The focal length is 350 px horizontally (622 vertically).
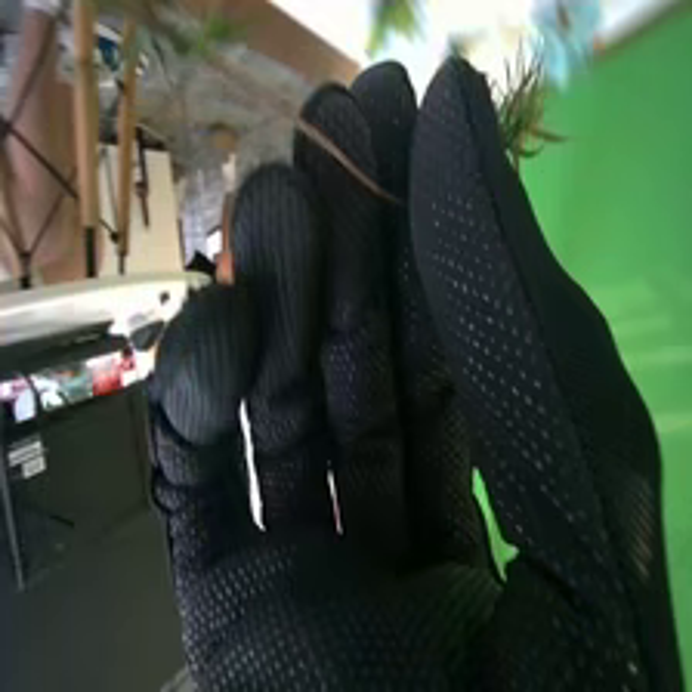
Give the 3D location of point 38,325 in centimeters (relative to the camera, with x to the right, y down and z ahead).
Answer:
(-51.0, -1.6, 56.8)

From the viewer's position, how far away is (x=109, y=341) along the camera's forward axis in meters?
0.76

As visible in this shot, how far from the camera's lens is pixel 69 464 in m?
0.62

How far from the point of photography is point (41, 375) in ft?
2.06

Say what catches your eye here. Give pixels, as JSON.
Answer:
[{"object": "green sprig", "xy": [523, 115]}]

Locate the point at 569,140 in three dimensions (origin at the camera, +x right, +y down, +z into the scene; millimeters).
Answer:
(685, -355, 1074)

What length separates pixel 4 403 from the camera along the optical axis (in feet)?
1.90

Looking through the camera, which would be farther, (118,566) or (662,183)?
(662,183)

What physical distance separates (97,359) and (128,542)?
233 mm

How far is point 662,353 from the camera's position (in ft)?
3.27

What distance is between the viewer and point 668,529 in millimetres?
1041

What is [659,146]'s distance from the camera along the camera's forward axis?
94.6 centimetres

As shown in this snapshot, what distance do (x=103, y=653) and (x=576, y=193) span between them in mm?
1359

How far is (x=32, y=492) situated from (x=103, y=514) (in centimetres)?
10.4

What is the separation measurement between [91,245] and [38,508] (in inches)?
10.86

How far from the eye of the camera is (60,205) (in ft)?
2.69

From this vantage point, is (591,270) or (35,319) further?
(591,270)
